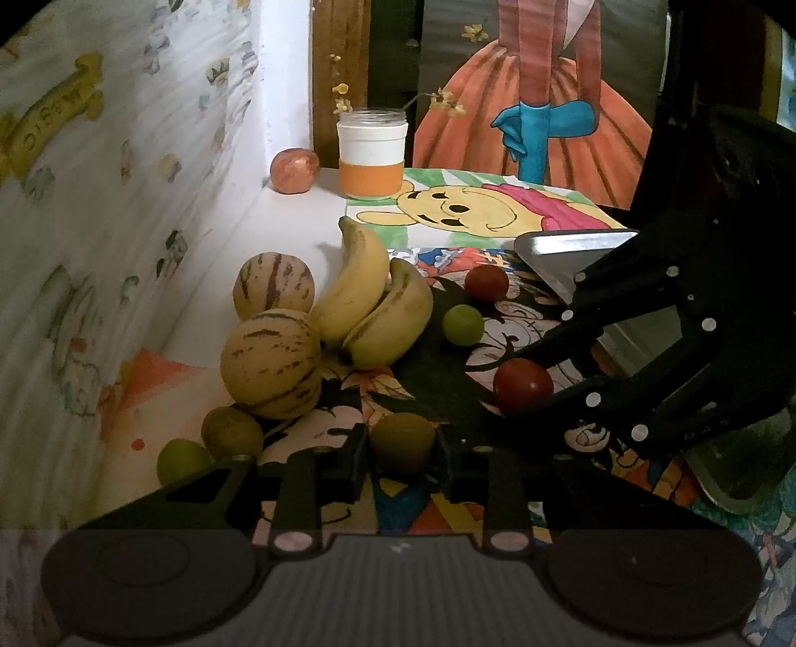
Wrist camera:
### What is the position of the green grape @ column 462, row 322 expressed in the camera frame? Axes: x right, y down, z forward. Answer in cm.
3.7, -1.3, 21.9

### Using a camera-centered coordinate system with x right, y down, z forward, where is the white-and-orange jar, in cm?
-3.4, -23.2, 36.7

